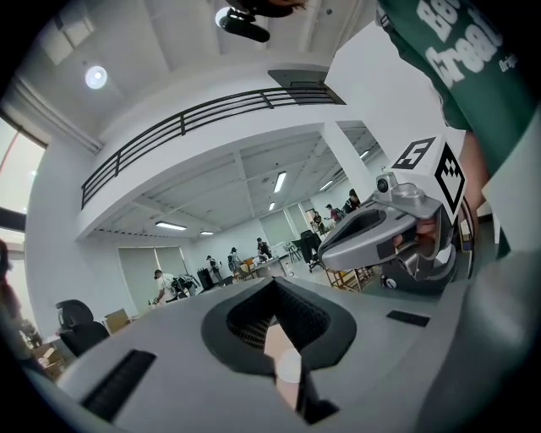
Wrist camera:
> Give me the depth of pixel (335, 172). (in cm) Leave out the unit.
429.0
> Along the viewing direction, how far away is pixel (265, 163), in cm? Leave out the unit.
262.1
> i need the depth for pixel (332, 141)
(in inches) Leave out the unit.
68.9
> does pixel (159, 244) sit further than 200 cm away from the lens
Yes
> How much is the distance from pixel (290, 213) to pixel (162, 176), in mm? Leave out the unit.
4056
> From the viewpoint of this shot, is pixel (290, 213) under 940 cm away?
Yes
